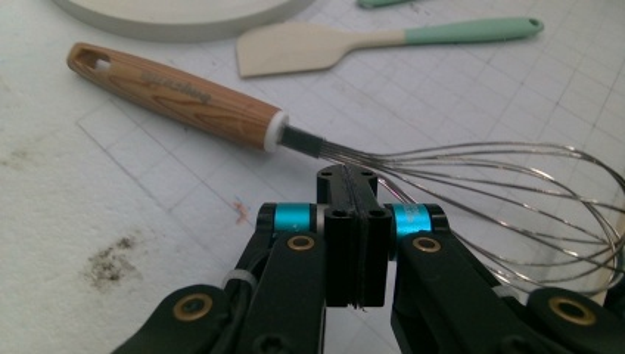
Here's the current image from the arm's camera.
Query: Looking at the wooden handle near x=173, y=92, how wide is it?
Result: approximately 2.2 centimeters
